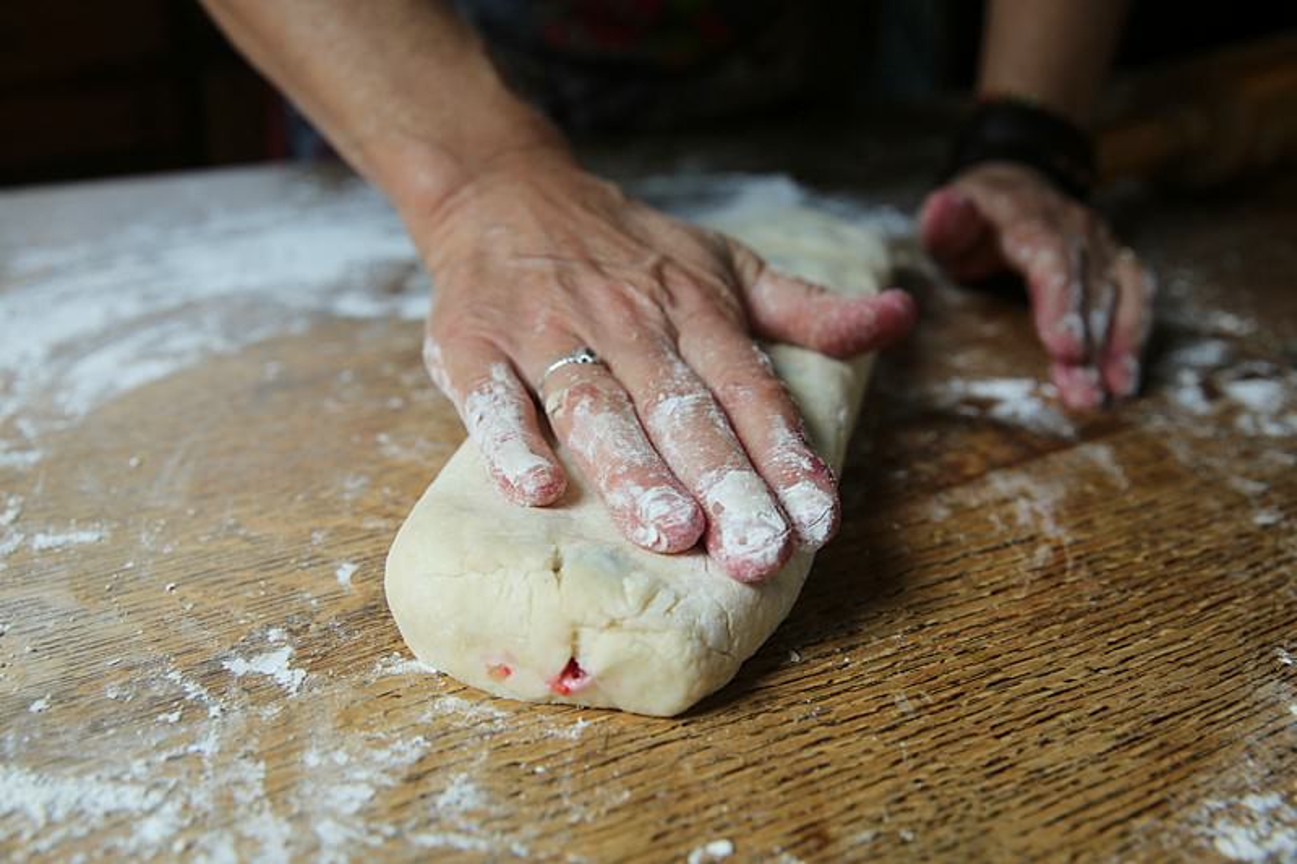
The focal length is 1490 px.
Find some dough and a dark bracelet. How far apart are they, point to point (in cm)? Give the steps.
Dough: pixel (595, 576), depth ~ 50.0 cm
Dark bracelet: pixel (1027, 143), depth ~ 79.9 cm
Difference in the image plane ~ 30.1 cm
Depth difference = 79.9 - 50.0 = 29.9 cm
Total distance = sqrt(difference in the image plane**2 + depth difference**2) = sqrt(30.1**2 + 29.9**2) = 42.4 cm
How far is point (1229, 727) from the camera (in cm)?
50.0
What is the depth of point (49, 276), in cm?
81.2
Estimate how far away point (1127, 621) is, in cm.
54.4
